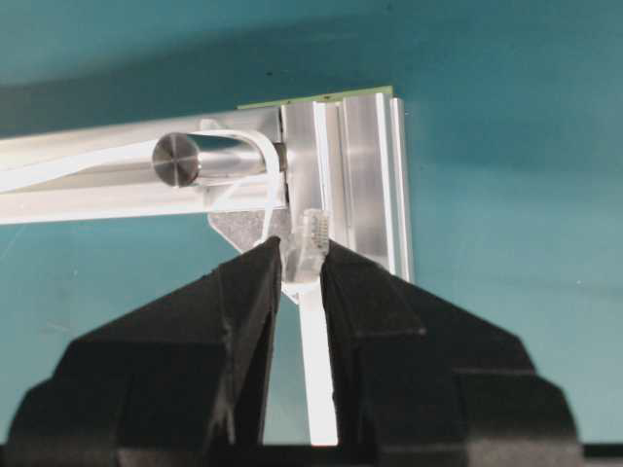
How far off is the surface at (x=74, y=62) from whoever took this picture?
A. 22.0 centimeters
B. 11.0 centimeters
A.
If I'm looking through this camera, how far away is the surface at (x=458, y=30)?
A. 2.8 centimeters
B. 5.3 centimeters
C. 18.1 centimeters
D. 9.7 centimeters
C.
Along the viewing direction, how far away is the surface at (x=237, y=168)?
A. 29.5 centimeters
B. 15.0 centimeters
B.
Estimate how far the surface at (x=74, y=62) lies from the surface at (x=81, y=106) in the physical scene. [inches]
0.6 inches
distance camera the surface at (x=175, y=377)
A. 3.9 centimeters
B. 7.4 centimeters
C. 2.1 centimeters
B.
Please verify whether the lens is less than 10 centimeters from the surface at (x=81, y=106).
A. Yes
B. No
B.
